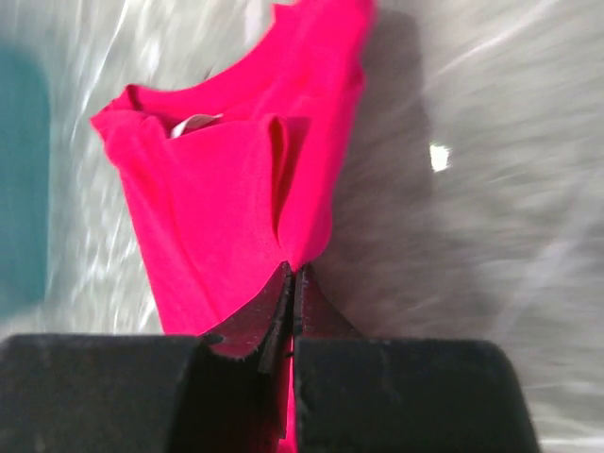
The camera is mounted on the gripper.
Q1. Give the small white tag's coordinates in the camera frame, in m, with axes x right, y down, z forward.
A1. (-0.076, -0.069, 0.248)

